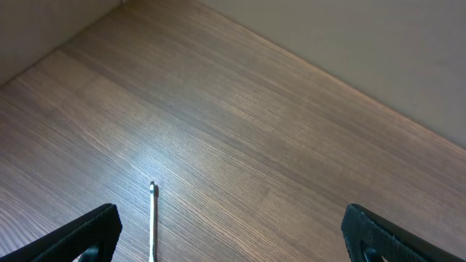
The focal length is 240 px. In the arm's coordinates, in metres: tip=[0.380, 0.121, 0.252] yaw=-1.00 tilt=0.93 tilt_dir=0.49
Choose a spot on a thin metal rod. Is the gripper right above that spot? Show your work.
Thin metal rod: at (154, 188)
Where the gripper would land: (212, 240)
Error right in the picture ≈ -0.090 m
Error up in the picture ≈ 0.069 m
Picture right, in the arm's axes = (cos(yaw), sin(yaw)) = (cos(-1.00), sin(-1.00)) = (0.540, -0.841)
Picture up, in the arm's axes = (-sin(yaw), cos(yaw)) = (0.841, 0.540)
Move = error right × picture right + error up × picture up = -0.090 × (0.540, -0.841) + 0.069 × (0.841, 0.540) = (0.009, 0.113) m
New position = tip + move = (0.380, 0.121) + (0.009, 0.113) = (0.389, 0.234) m
Distance to move = √(0.009² + 0.113²) = 0.113 m
Lined up (within 0.02 m)? 0.113 ≥ 0.02, so no
